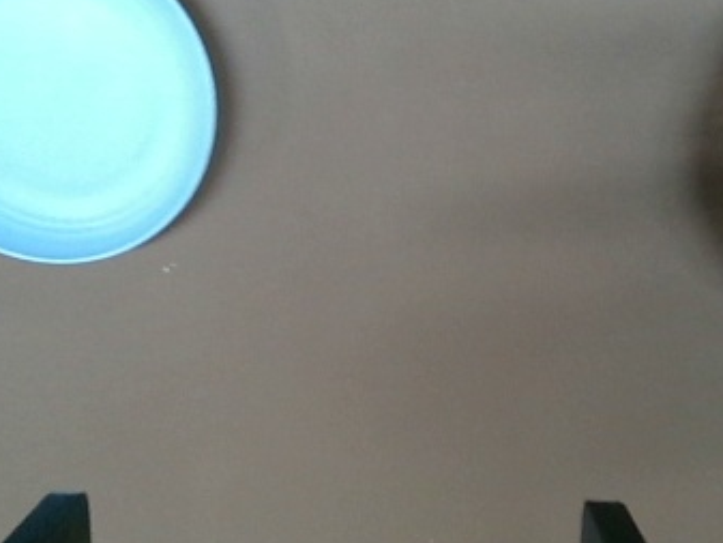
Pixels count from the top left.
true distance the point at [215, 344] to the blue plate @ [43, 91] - 19 cm.
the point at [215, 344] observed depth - 57 cm.
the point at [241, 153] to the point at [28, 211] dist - 14 cm.
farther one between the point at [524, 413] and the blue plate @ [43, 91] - The point at [524, 413].
